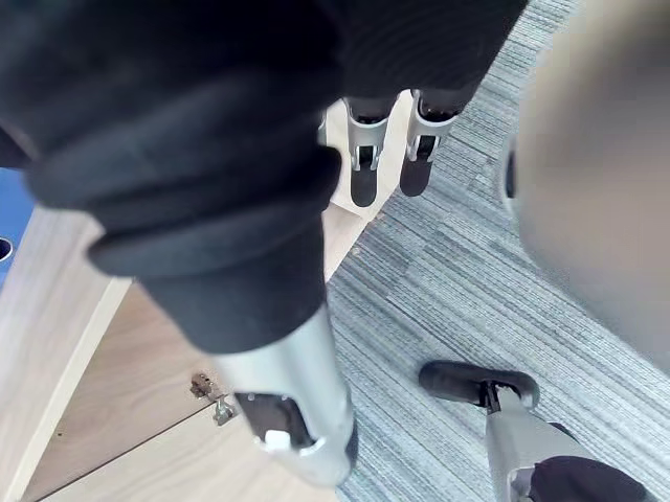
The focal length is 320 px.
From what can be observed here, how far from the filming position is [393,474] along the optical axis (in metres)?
0.61

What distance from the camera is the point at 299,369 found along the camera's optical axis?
3.21 inches

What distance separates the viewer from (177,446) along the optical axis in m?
0.45

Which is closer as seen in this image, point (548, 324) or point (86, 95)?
point (86, 95)

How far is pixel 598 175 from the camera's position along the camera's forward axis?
91 mm

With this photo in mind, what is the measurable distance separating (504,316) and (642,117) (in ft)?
1.78

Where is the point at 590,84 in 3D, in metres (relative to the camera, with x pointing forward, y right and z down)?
(0.080, 0.068, -0.046)

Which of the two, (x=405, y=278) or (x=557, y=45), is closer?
(x=557, y=45)

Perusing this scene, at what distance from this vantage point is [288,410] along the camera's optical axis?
0.09 meters

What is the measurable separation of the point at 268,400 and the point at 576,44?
0.13 metres

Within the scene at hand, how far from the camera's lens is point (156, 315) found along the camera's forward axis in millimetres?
611

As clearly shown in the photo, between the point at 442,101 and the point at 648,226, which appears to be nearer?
the point at 648,226

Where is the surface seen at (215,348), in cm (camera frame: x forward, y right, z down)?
(7.2, -2.5, 1.9)

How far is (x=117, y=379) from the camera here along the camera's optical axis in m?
0.47

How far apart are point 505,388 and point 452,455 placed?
6.76 inches

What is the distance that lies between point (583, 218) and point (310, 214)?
0.303ft

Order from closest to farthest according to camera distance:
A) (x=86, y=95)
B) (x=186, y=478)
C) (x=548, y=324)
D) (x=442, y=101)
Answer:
1. (x=86, y=95)
2. (x=442, y=101)
3. (x=186, y=478)
4. (x=548, y=324)

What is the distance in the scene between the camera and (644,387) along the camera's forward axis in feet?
1.59

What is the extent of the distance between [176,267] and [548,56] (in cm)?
13.0

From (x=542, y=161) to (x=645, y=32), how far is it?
4.4cm

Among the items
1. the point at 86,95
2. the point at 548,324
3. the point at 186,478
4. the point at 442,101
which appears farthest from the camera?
the point at 548,324

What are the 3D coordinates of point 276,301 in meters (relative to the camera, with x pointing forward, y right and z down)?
(0.054, -0.008, 0.007)

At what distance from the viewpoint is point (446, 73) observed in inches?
2.44
